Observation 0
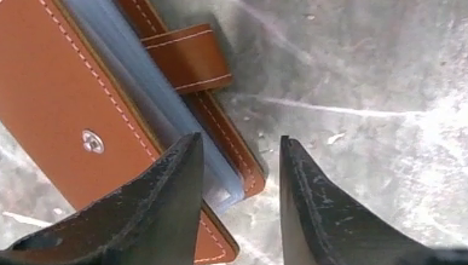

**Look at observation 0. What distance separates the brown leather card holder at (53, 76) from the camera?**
15.7cm

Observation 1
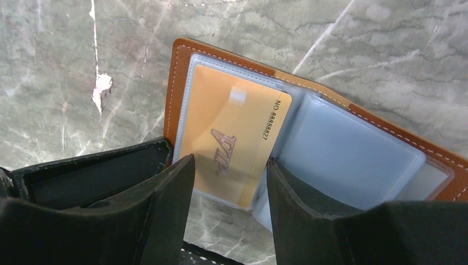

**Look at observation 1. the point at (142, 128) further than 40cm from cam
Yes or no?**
no

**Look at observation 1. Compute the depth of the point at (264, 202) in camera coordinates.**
15.5cm

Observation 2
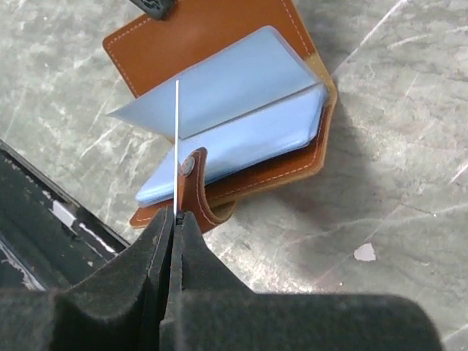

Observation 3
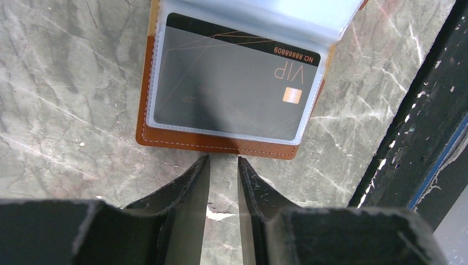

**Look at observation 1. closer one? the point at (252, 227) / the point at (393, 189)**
the point at (393, 189)

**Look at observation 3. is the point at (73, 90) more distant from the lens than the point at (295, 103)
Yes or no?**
no

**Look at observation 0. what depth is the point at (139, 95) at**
16.6cm

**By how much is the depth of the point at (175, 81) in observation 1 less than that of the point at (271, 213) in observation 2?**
9.4cm

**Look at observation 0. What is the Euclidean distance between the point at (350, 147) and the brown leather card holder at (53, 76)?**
10.5cm

